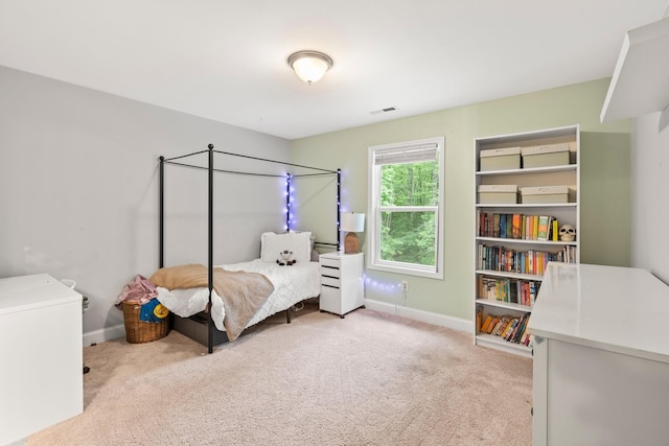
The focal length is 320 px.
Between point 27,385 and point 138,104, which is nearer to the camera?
point 27,385

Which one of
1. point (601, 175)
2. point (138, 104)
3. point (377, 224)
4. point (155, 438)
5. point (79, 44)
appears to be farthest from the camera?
point (377, 224)

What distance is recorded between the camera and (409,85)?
111 inches

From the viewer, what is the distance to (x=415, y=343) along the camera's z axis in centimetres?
307

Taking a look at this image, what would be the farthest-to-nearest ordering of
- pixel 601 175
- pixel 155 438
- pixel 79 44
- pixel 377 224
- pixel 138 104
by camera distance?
pixel 377 224 > pixel 138 104 > pixel 601 175 > pixel 79 44 > pixel 155 438

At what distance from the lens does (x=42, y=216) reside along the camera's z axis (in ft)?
8.95

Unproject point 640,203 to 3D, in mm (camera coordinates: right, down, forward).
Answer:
(2138, -139, 2236)

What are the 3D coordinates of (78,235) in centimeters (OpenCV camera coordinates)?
(-234, 11, 293)

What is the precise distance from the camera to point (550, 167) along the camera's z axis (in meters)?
2.67

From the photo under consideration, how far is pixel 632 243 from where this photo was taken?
8.10 feet

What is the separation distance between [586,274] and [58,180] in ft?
13.4

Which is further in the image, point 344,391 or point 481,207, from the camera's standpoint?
point 481,207

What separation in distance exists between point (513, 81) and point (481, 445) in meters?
2.74

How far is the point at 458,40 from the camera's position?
210 cm

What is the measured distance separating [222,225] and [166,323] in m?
1.32

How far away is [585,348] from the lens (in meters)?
0.89

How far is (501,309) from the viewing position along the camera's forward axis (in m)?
3.11

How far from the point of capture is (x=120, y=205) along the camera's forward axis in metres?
3.20

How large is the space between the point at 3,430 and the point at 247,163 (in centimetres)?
330

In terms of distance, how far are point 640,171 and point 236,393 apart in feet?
10.6

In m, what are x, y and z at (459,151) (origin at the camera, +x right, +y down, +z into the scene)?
(1.34, -0.76, 3.42)

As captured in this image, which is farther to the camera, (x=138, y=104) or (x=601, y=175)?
(x=138, y=104)

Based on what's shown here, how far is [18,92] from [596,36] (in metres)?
4.28
